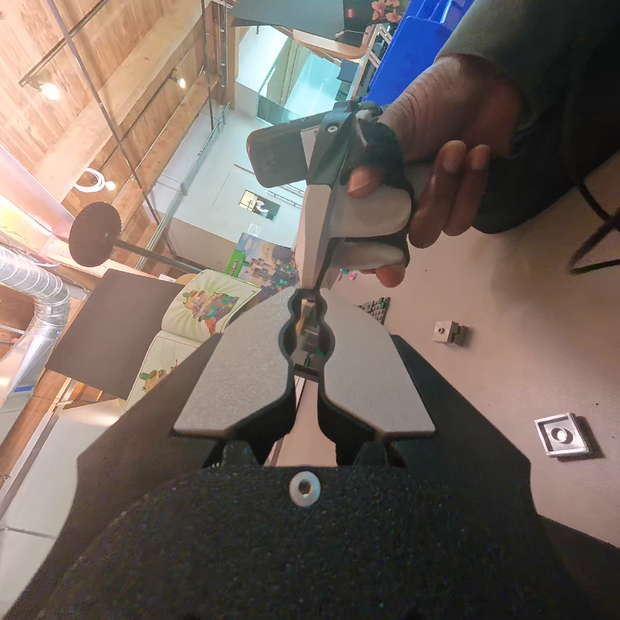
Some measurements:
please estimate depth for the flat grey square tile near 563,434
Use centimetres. I'd estimate 11.5 cm.
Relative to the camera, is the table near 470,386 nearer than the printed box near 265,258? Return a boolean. true
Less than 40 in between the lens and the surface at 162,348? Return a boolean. true
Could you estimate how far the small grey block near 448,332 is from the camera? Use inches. Depth: 7.5 in.
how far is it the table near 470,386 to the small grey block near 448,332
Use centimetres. That's roughly 3.9 cm.
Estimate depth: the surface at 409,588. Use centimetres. Its depth is about 3.8 cm.
